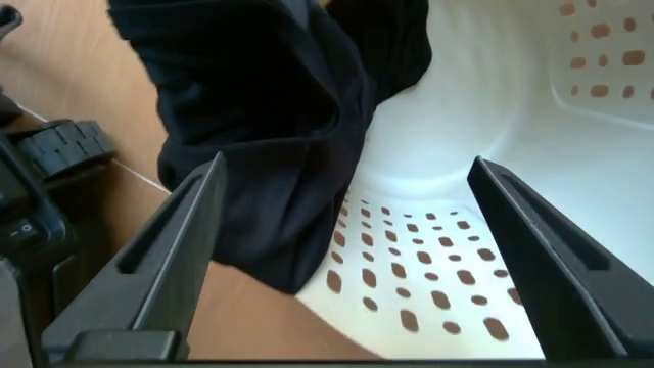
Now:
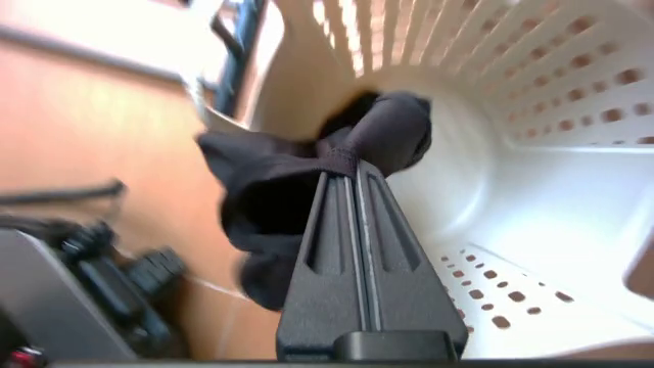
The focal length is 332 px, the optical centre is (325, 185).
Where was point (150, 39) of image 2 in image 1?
out of view
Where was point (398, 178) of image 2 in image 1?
[404, 103]
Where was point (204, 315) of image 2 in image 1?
[135, 210]
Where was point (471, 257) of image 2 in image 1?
[464, 224]
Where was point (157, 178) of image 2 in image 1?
[88, 22]
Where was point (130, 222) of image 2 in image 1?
[46, 75]
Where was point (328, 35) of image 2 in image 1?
out of view
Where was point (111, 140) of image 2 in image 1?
out of view
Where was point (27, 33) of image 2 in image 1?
out of view
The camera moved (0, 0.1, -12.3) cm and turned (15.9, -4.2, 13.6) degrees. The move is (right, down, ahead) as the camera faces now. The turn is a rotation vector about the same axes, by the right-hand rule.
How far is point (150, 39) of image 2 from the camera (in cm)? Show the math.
Same point in image 1: out of view, so can't triangulate
Depth by eye: about 62.1 cm
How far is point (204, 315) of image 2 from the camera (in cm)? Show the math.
Same point in image 1: (135, 210)
Lens distortion: small
Corrected for the turn = (135, 210) rotated by (-15.9, 4.2, -13.6) degrees = (175, 348)
Shift in y = 348 - 315 = 33 px
Pixels from centre = 348 - 185 = 163 px
Depth = (focal length * move down - pixels from centre * move ahead) / shift = (332 * 0.1 - 163 * (-12.3)) / 33 = (33.2 - (-2004.9)) / 33 = 2038.1 / 33 = 61.8 cm
